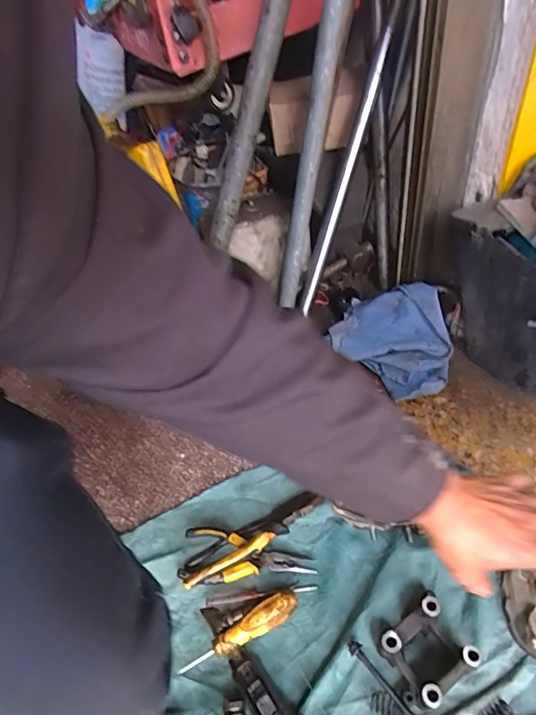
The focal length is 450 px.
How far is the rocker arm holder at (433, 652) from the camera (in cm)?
43.8
